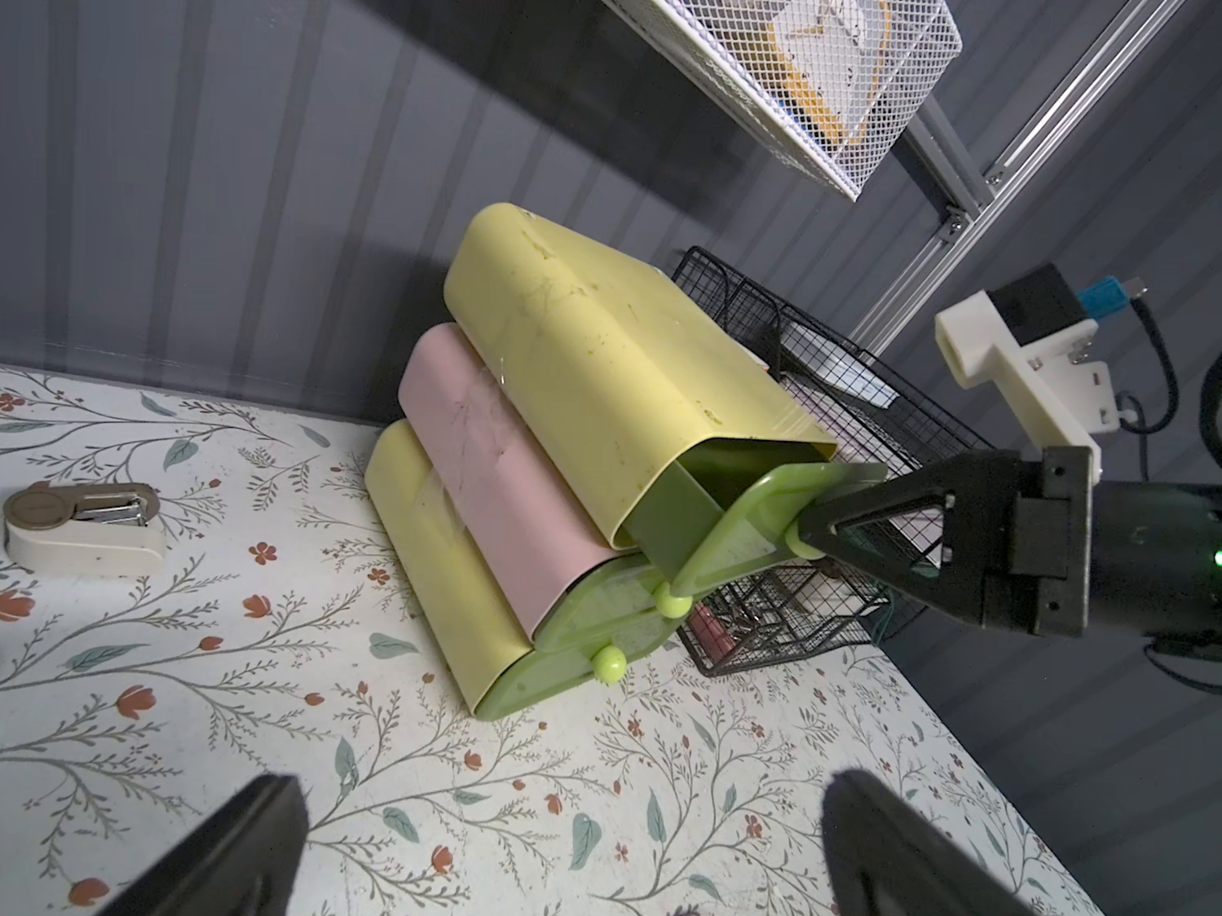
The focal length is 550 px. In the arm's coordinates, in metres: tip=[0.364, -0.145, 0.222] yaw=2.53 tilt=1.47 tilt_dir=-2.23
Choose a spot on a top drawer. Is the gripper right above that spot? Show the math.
Top drawer: pixel (737, 525)
Going straight down, the gripper lands: below the picture
Error right in the picture ≈ 0.088 m
Error up in the picture ≈ 0.131 m
Picture right, in the arm's axes = (cos(yaw), sin(yaw)) = (cos(2.53), sin(2.53)) = (-0.819, 0.574)
Picture up, in the arm's axes = (-sin(yaw), cos(yaw)) = (-0.574, -0.819)
Move = error right × picture right + error up × picture up = 0.088 × (-0.819, 0.574) + 0.131 × (-0.574, -0.819) = (-0.147, -0.057) m
Goal = tip + move = (0.364, -0.145) + (-0.147, -0.057) = (0.217, -0.202) m
Length of the move = √((-0.147)² + (-0.057)²) = 0.158 m
Lined up (within 0.02 m)? 0.158 ≥ 0.02, so no
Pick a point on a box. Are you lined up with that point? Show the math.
Box: pixel (604, 354)
Going straight down, the gripper lands: below the picture
Error right in the picture ≈ 0.020 m
Error up in the picture ≈ 0.194 m
Picture right, in the arm's axes = (cos(yaw), sin(yaw)) = (cos(2.53), sin(2.53)) = (-0.819, 0.574)
Picture up, in the arm's axes = (-sin(yaw), cos(yaw)) = (-0.574, -0.819)
Move = error right × picture right + error up × picture up = 0.020 × (-0.819, 0.574) + 0.194 × (-0.574, -0.819) = (-0.128, -0.147) m
Goal = tip + move = (0.364, -0.145) + (-0.128, -0.147) = (0.236, -0.292) m
Length of the move = √((-0.128)² + (-0.147)²) = 0.195 m
Lined up (within 0.02 m)? 0.195 ≥ 0.02, so no
